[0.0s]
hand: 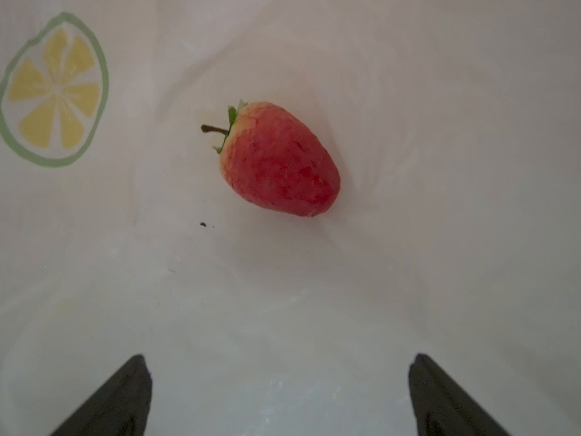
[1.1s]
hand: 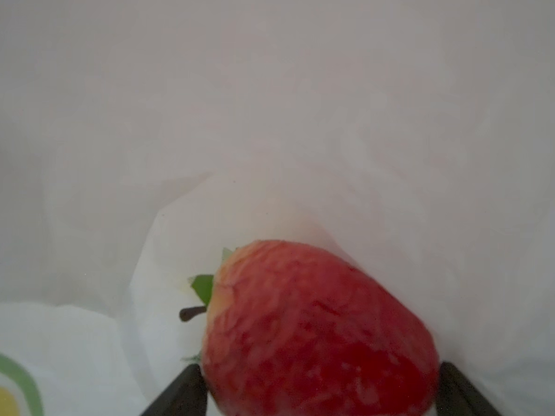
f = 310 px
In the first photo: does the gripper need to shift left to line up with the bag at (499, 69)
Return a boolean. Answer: false
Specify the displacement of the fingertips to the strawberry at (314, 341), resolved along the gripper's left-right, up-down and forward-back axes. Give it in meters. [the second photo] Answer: It's 0.000 m to the left, 0.024 m up and 0.007 m back.
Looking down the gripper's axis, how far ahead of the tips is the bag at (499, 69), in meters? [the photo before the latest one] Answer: Looks like 0.133 m.
